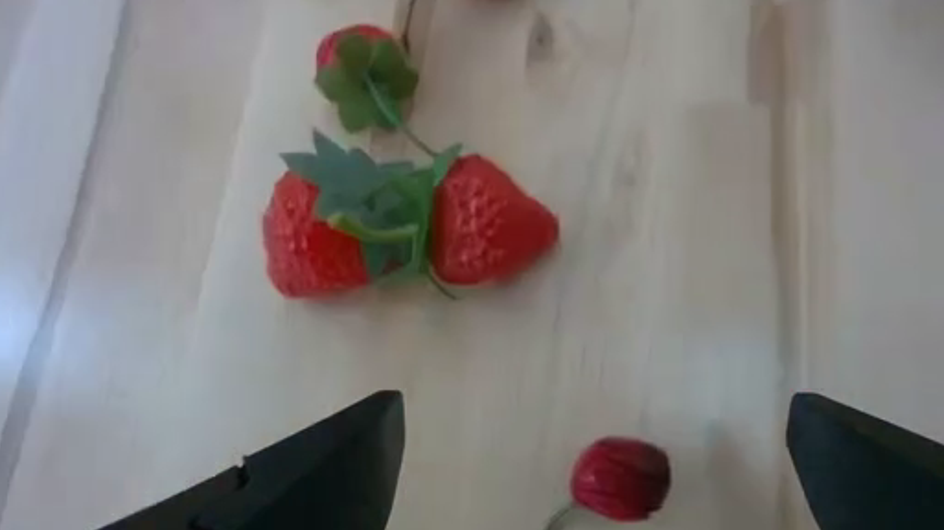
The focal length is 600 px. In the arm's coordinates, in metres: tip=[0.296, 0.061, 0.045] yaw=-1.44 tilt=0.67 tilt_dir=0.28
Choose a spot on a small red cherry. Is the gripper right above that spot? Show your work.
Small red cherry: at (621, 477)
Where the gripper would land: (604, 436)
Gap right in the picture ≈ 0.004 m
Gap up in the picture ≈ -0.010 m
Picture right, in the arm's axes = (cos(yaw), sin(yaw)) = (cos(-1.44), sin(-1.44)) = (0.130, -0.991)
Picture up, in the arm's axes = (-sin(yaw), cos(yaw)) = (0.991, 0.130)
Move = gap right × picture right + gap up × picture up = 0.004 × (0.130, -0.991) + (-0.010) × (0.991, 0.130) = (-0.009, -0.005) m
Goal = tip + move = (0.296, 0.061) + (-0.009, -0.005) = (0.287, 0.056) m
Length of the move = √((-0.009)² + (-0.005)²) = 0.010 m
Lined up (within 0.02 m)? 0.010 < 0.02, so yes
